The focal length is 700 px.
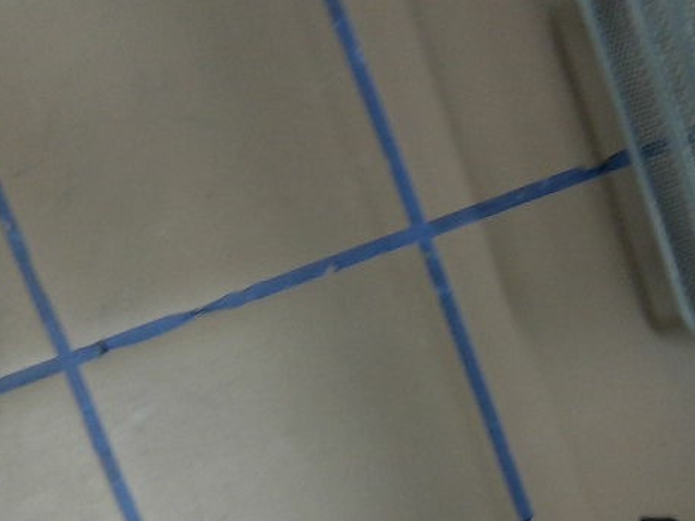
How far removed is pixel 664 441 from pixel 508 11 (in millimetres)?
281

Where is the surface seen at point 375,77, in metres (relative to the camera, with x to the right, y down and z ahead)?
(0.017, -0.110, 0.427)

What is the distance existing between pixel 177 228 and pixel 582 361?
264 mm

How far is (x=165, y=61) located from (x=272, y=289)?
6.00 inches

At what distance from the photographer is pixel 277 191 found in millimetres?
434

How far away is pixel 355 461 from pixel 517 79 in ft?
0.840

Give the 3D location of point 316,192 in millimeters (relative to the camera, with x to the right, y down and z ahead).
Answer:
(-19, -42, 433)

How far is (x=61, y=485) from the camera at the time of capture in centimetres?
45.1

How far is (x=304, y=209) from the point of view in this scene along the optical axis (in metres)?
0.434

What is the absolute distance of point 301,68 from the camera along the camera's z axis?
0.429 m

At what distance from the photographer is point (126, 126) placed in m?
0.436

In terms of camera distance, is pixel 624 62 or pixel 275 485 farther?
pixel 275 485

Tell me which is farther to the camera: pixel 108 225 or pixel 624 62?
pixel 108 225

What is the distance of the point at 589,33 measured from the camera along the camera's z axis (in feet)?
1.375

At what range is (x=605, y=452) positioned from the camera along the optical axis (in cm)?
43.4

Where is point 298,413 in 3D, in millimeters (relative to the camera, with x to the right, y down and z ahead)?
(-31, 96, 442)

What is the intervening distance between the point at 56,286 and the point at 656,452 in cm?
38.9

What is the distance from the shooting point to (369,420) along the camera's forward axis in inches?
17.31

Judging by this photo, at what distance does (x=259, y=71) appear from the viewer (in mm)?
430

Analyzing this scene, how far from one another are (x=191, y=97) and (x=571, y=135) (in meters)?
0.232
